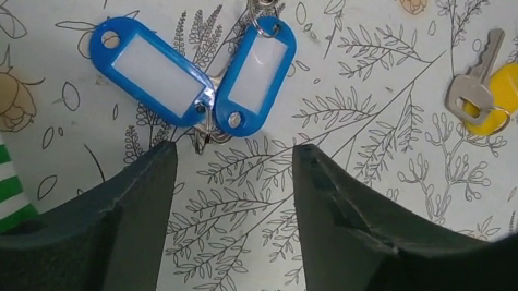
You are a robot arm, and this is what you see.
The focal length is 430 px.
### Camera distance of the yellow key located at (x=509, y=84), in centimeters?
21.6 cm or so.

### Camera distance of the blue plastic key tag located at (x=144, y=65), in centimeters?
14.9 cm or so.

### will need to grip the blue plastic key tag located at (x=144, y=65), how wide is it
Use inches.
The blue plastic key tag located at (x=144, y=65): about 0.8 in.

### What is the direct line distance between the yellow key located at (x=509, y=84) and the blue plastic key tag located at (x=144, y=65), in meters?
Just about 0.185 m.

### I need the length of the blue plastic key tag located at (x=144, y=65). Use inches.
1.9 in.

